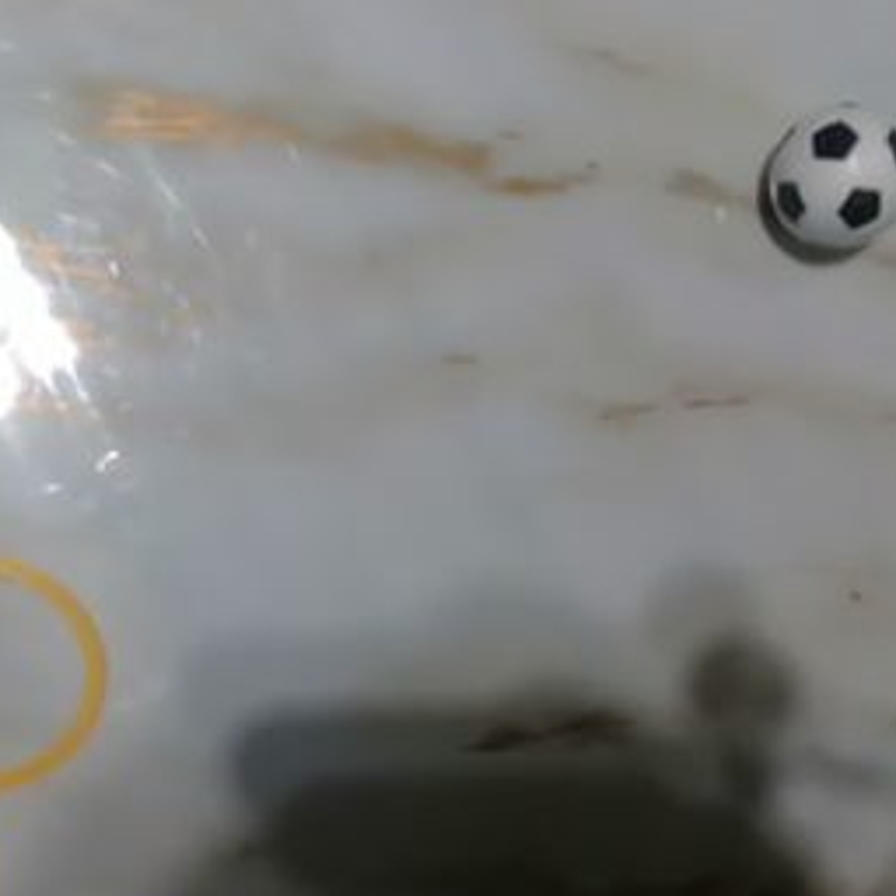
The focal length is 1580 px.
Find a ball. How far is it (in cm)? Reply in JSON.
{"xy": [838, 173], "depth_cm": 39.6}
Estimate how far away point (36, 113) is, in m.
0.389
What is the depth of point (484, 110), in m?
0.409
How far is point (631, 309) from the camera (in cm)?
42.0
